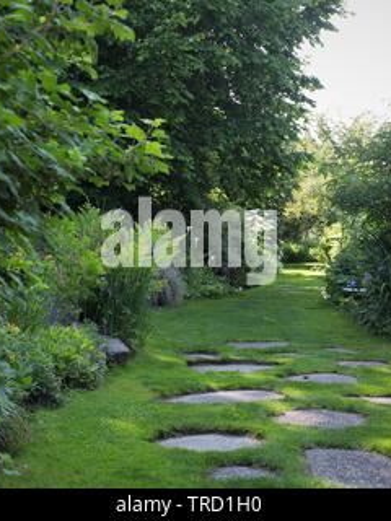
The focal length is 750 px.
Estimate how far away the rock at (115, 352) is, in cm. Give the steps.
Opposite edges: (103, 351), (131, 351)
Actual span ≈ 27.7 cm
Span in the image = 131 − 103 = 28 px
Distance from the camera = focal length × actual span ÷ span in the image = 750 × 27.7 ÷ 28 = 742.0 cm
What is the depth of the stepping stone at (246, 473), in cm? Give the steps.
Opposite edges: (211, 473), (273, 473)
Actual span ≈ 32.8 cm
Span in the image = 273 − 211 = 62 px
Distance from the camera = focal length × actual span ÷ span in the image = 750 × 32.8 ÷ 62 = 396.8 cm
